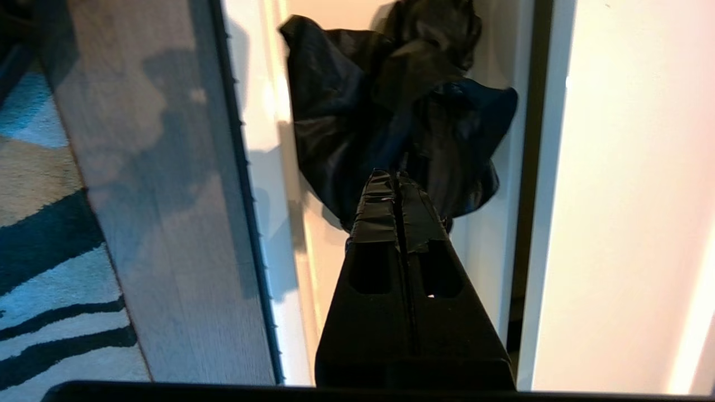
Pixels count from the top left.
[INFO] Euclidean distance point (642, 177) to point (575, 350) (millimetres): 158
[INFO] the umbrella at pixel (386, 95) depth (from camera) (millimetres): 242
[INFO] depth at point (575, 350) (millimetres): 314
